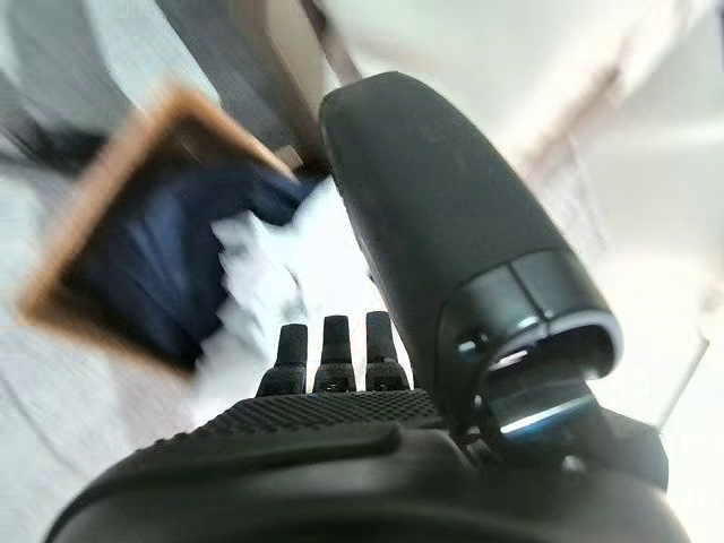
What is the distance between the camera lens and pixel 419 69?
0.39 metres

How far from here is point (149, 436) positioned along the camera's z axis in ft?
2.50

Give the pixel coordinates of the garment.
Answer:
[253, 265]

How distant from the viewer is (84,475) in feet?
2.32
